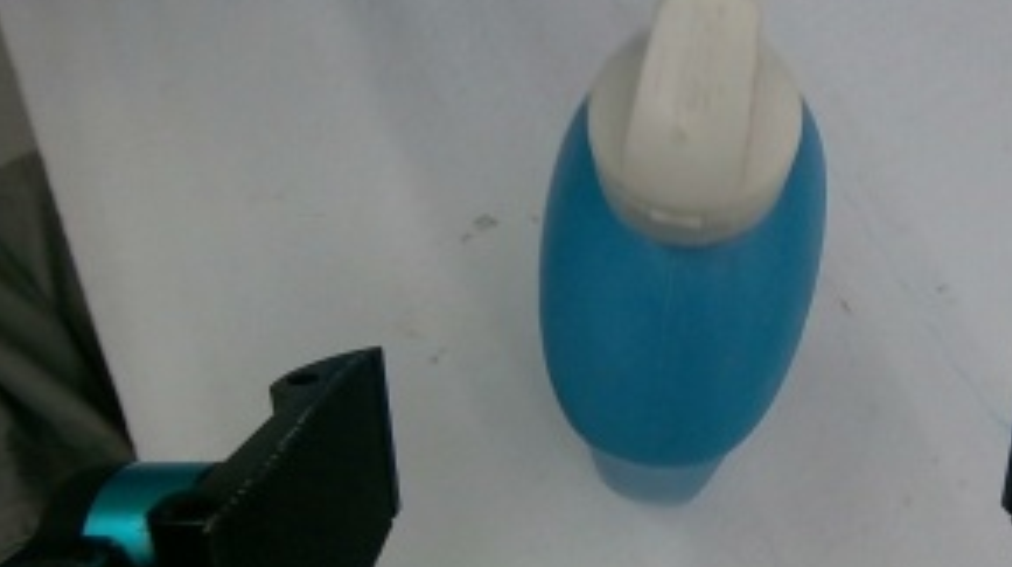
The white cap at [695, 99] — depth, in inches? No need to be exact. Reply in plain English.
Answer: The range from the camera to the white cap at [695, 99] is 4 inches.
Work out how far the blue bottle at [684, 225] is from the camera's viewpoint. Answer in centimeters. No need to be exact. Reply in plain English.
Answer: Relative to the camera, the blue bottle at [684, 225] sits at a depth of 11 centimeters.
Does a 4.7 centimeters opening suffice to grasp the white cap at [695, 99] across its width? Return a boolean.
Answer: true
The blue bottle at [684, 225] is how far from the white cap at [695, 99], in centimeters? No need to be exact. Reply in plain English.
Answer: The segment joining the white cap at [695, 99] and the blue bottle at [684, 225] has a length of 2 centimeters.
